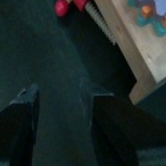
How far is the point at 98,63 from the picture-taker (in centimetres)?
28.6

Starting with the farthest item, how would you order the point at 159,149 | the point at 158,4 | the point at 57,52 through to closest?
the point at 57,52 → the point at 158,4 → the point at 159,149

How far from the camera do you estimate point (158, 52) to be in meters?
0.161

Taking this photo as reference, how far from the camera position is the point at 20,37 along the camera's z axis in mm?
310

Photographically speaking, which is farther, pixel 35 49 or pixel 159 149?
pixel 35 49

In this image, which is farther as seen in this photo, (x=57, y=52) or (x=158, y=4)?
(x=57, y=52)

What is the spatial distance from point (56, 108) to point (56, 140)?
0.103 feet

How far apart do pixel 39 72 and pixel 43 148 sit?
0.260 ft

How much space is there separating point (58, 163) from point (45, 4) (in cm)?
17.6

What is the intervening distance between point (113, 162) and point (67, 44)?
0.199 m

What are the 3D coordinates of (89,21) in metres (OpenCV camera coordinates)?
(0.009, -0.065, 0.298)

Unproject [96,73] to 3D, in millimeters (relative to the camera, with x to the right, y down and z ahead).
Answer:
(17, -9, 283)

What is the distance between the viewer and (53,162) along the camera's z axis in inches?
10.62

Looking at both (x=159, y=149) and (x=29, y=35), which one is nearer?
(x=159, y=149)

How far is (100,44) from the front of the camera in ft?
0.951

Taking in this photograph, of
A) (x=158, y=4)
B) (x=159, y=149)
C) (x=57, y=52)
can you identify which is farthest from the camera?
(x=57, y=52)

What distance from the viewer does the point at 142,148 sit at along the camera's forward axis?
7.9 centimetres

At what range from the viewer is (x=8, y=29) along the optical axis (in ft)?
1.036

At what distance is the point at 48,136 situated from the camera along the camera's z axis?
0.907 feet

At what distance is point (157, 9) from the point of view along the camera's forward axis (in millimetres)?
141

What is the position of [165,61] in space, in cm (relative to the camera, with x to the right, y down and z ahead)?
(5.8, -1.2, 16.0)

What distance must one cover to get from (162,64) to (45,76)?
17.2 centimetres

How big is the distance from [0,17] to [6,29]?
21 millimetres
